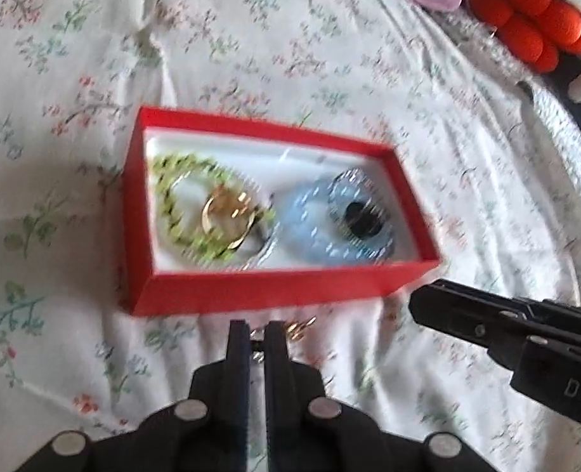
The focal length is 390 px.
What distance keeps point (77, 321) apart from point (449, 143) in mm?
409

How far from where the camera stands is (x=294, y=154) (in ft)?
0.778

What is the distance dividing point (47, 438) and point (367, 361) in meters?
0.190

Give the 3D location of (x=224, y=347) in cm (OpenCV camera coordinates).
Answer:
(-3.5, 5.9, 20.0)

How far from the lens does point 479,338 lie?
0.470ft

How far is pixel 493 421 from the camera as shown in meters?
0.260

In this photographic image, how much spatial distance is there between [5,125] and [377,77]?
0.366 meters

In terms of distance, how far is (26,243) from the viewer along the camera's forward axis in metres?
0.163

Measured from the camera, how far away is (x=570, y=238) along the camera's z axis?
0.461m

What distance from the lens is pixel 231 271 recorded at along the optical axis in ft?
0.526

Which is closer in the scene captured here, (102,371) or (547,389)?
(547,389)

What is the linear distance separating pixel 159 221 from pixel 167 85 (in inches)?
5.47

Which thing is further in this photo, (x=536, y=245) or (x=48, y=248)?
(x=536, y=245)

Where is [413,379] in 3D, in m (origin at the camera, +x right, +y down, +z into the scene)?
(0.086, 0.098, 0.247)

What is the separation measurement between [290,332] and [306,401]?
0.453 feet

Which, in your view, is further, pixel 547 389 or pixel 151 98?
pixel 151 98

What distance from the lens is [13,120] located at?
18.7 centimetres

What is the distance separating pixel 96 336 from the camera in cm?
16.6

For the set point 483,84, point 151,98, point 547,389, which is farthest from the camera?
point 483,84

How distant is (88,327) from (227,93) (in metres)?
0.201

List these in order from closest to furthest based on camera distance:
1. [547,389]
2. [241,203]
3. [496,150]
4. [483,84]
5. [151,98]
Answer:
[547,389]
[241,203]
[151,98]
[496,150]
[483,84]

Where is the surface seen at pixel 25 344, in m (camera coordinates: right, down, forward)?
(-0.121, 0.051, 0.145)

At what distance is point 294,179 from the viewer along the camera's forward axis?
23.1 centimetres
